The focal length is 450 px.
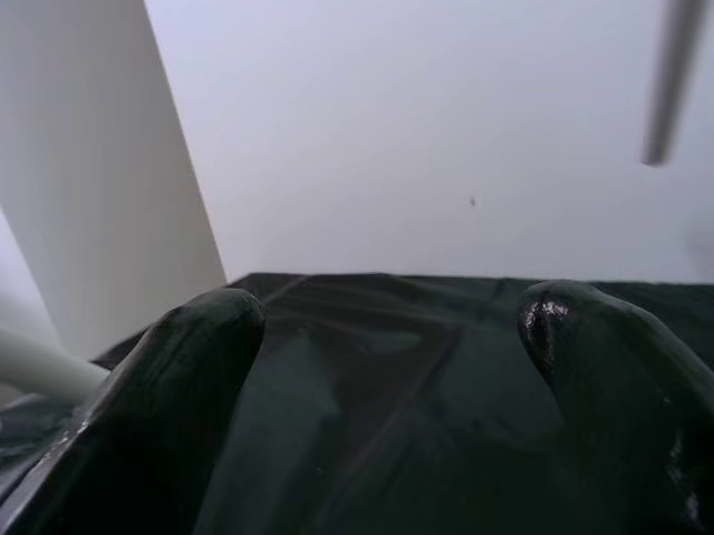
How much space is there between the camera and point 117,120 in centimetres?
83.9

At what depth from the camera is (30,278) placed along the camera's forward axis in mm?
819

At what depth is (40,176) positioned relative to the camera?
80.3 centimetres

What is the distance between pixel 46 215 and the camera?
2.670 feet

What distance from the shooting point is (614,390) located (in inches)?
2.78

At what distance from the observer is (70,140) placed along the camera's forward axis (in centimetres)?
81.5

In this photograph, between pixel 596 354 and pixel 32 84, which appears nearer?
pixel 596 354

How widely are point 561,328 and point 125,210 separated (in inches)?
36.43

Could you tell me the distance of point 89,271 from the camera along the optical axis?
85.7 centimetres

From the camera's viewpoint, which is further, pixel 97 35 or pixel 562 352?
pixel 97 35

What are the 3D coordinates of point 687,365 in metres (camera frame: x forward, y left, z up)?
(0.064, -0.047, -0.015)

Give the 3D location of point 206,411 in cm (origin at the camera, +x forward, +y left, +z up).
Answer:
(7.1, 2.4, -2.4)

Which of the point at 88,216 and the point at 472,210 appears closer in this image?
the point at 472,210

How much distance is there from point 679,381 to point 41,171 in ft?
3.199

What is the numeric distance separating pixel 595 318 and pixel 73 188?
0.947 m

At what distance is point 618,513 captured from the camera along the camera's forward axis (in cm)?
6.8
